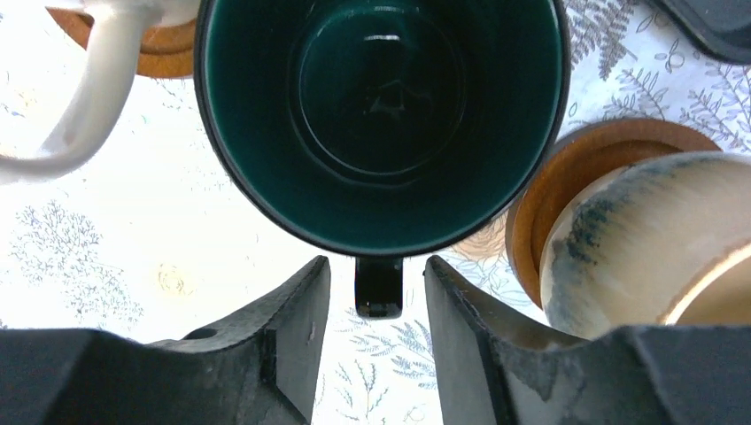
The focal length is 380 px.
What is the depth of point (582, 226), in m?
0.14
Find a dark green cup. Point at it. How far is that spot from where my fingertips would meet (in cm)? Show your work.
Where the fingertips would meet: at (377, 264), depth ≈ 14.9 cm
Dark green cup: at (382, 104), depth ≈ 16.4 cm
Forward = object depth − fingertip depth = 16.4 − 14.9 = 1.5 cm
Right of the fingertips ≈ 0.2 cm
Down from the fingertips ≈ -6.7 cm
Straight-line distance = √(forward² + right² + down²) = √(1.5² + 0.2² + (-6.7)²) = 6.9 cm
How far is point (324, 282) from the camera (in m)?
0.14
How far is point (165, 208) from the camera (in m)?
0.20
